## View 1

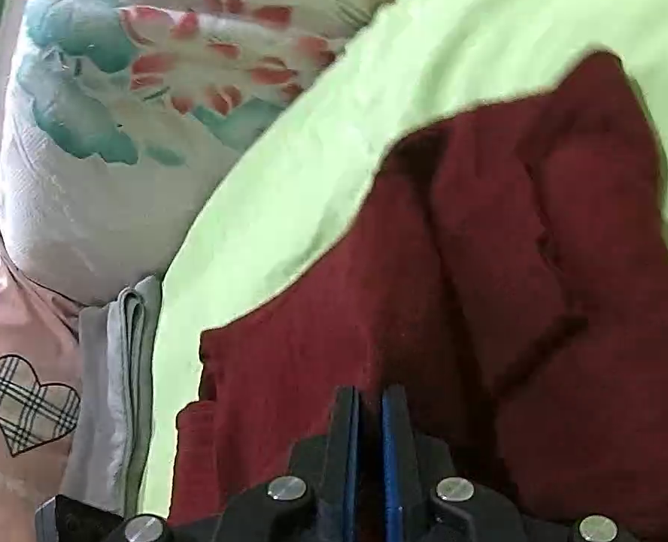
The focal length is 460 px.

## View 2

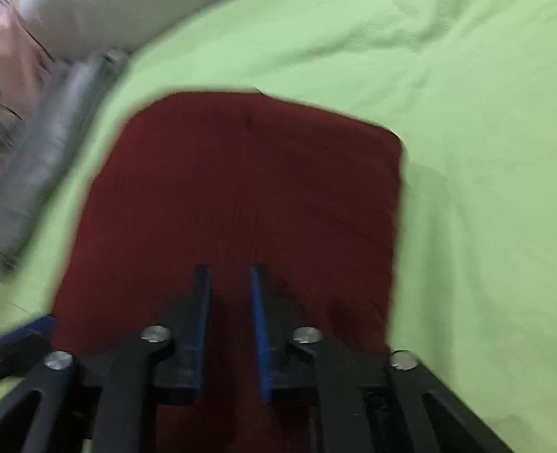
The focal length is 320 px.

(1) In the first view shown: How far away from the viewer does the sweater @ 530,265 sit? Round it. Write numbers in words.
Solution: Fourteen centimetres.
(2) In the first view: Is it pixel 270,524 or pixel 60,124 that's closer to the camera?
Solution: Pixel 270,524.
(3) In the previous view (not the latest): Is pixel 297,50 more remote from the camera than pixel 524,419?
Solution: Yes.
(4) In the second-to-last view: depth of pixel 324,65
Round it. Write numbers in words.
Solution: Forty-five centimetres.
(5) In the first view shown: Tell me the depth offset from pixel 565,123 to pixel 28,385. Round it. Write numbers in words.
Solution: Fifty-five centimetres.
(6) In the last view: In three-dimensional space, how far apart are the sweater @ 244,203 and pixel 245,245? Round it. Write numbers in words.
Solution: Two centimetres.
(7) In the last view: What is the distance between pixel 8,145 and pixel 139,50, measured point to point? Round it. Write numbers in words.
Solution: Thirty-seven centimetres.
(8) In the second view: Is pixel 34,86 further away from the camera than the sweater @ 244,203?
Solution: Yes.
